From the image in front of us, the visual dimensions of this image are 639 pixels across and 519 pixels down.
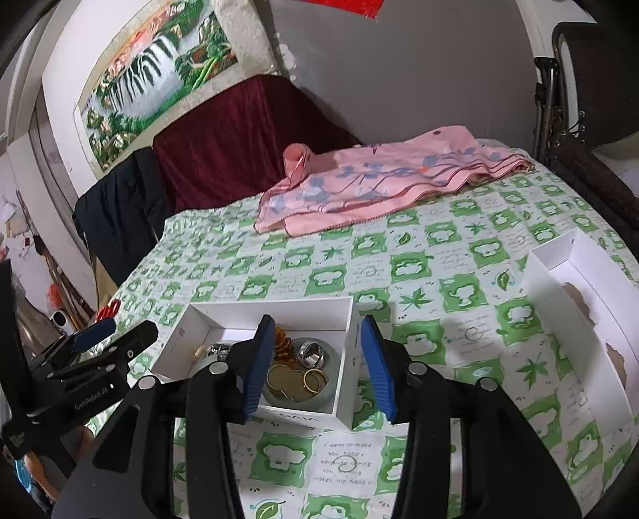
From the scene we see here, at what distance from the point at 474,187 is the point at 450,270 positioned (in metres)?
0.203

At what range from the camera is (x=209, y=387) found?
0.064 meters

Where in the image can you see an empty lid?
[559,264]

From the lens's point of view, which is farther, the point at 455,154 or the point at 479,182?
the point at 455,154

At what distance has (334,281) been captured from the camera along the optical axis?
10.73 inches

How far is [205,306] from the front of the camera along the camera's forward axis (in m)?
0.243

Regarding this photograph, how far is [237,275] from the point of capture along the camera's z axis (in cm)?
34.2

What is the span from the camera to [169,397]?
6.3 cm

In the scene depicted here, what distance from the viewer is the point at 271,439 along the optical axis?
0.499 feet

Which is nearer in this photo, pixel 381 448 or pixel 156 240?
pixel 381 448

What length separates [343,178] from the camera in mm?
446

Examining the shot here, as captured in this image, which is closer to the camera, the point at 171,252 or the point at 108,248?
the point at 171,252

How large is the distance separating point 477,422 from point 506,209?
0.327 meters

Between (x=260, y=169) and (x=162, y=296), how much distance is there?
356 millimetres

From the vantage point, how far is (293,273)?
1.005ft

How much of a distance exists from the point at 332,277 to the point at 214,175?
48.9 centimetres

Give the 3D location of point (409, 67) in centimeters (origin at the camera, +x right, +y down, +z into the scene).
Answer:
(25.0, -52.9, 47.4)

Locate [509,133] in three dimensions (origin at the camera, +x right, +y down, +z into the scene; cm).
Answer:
(57.8, -38.8, 48.8)
